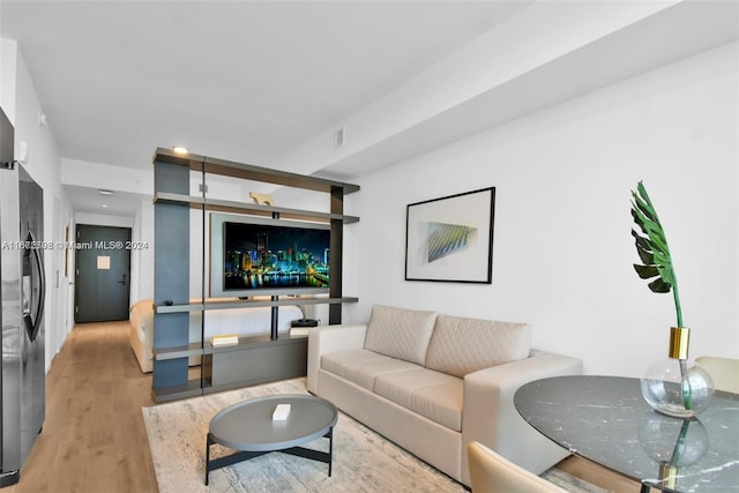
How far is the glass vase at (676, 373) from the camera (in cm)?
129.3
